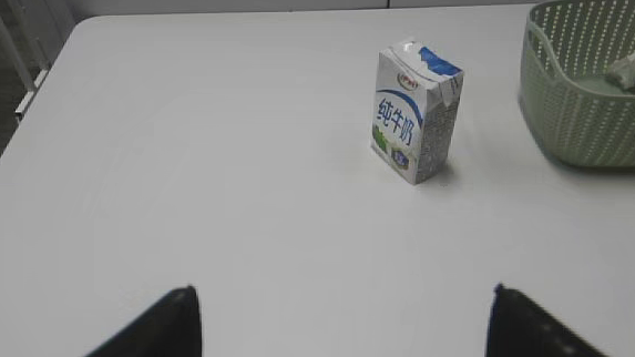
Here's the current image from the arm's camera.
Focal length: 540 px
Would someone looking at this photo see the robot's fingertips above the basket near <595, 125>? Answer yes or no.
No.
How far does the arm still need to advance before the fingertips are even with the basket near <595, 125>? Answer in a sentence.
The fingertips would draw even with the basket near <595, 125> after a forward move of 333mm.
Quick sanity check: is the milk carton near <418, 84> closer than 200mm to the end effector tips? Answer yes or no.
no
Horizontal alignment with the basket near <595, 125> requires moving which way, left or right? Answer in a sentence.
The basket near <595, 125> is positioned to the gripper's right.
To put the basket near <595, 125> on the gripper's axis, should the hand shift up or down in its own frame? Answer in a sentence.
For pointing at the basket near <595, 125>, the required vertical shift in the end effector's frame is down.
